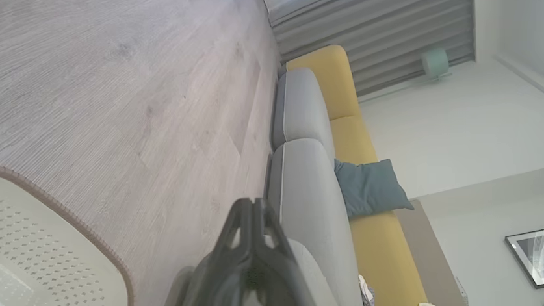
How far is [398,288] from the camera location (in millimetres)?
1651

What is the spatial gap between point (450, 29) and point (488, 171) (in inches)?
81.62

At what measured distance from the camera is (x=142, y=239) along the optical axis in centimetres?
72.3

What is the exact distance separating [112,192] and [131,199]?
0.194 feet

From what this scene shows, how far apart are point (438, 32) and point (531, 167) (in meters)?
2.056

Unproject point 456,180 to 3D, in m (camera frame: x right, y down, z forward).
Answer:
(1.491, 0.221, 2.597)

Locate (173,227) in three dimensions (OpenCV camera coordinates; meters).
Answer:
(-0.270, 0.203, 0.850)

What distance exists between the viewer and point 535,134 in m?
2.766

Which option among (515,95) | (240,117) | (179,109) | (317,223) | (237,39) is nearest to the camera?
(179,109)

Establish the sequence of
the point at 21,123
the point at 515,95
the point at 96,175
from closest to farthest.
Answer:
1. the point at 21,123
2. the point at 96,175
3. the point at 515,95

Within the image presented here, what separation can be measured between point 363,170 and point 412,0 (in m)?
2.488

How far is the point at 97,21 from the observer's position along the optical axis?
2.583 feet

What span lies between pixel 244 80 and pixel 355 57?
244.3 centimetres

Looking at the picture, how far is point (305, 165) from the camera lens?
1759 mm

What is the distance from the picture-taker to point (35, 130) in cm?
54.0

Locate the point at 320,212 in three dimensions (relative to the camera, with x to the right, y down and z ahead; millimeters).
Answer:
(216, 268, 1428)

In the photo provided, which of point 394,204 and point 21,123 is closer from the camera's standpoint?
point 21,123

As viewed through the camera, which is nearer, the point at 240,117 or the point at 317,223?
the point at 317,223

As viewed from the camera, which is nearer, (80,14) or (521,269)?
(80,14)

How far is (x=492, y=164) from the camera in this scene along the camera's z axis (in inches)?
103.45

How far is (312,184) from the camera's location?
159.5 centimetres

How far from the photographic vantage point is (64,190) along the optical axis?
0.561 m

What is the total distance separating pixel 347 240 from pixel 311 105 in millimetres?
1080
